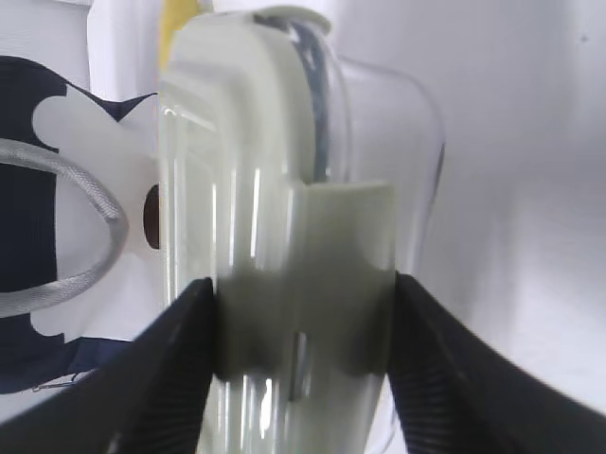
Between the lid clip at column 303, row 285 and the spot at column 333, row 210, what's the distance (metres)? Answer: Roughly 0.017 metres.
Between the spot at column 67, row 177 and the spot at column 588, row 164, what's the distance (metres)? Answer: Roughly 0.324 metres.
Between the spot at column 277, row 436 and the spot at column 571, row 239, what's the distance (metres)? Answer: Roughly 0.097 metres.
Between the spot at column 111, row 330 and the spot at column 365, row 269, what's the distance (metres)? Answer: Roughly 0.354 metres.
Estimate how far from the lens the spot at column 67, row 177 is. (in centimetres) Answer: Somewhere near 33.6 centimetres.
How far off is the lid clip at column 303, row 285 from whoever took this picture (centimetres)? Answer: That's 9.9 centimetres.
